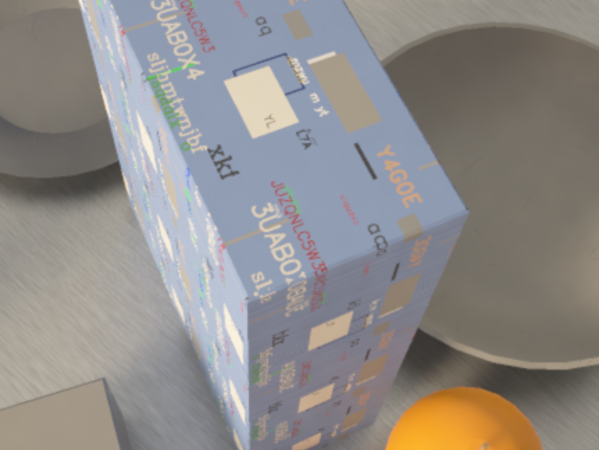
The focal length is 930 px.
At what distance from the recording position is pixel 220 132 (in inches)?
9.42

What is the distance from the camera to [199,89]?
245 millimetres

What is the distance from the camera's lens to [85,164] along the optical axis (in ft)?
1.505

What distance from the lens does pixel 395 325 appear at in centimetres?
29.4

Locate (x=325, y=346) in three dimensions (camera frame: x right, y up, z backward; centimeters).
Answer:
(0.8, -3.6, -28.0)

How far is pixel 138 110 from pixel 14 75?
0.773 ft

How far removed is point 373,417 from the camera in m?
0.407

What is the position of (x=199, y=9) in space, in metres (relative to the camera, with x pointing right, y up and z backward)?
(-0.027, 0.059, -0.256)

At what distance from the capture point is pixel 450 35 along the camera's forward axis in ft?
1.546

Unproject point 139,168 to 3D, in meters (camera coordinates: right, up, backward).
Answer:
(-0.059, 0.021, -0.349)

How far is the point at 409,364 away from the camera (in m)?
0.435

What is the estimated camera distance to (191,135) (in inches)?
9.39

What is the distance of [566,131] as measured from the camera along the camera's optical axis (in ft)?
1.593
